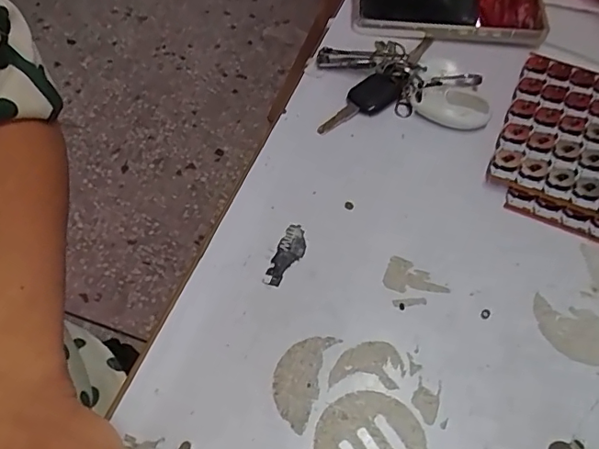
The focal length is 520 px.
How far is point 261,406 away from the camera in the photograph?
0.854 feet

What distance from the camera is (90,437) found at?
0.225 metres

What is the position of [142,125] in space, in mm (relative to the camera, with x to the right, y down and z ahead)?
(-447, -283, 1477)

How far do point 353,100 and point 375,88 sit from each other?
0.019 metres

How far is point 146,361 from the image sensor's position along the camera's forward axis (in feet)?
0.879

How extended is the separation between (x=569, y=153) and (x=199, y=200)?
104.0 cm

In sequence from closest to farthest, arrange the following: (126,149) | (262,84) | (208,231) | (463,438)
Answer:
(463,438), (208,231), (126,149), (262,84)

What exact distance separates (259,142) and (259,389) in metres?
1.184

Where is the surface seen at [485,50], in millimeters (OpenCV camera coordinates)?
(157, -147, 439)

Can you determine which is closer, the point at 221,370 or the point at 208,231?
the point at 221,370

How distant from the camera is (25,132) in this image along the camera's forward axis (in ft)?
0.973

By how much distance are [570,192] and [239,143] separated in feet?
3.740

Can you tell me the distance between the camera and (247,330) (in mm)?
281

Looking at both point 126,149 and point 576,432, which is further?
point 126,149

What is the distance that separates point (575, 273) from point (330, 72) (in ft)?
0.747

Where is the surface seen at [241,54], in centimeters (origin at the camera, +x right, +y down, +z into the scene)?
(-18.6, -54.0, 164.9)

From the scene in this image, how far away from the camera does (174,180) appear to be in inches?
52.51

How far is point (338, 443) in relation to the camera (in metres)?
0.251

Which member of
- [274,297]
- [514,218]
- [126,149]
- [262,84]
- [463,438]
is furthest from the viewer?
[262,84]

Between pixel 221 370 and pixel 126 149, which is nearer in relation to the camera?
pixel 221 370

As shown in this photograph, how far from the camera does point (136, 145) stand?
1392mm

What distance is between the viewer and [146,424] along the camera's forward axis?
0.820ft

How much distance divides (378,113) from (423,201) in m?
0.083
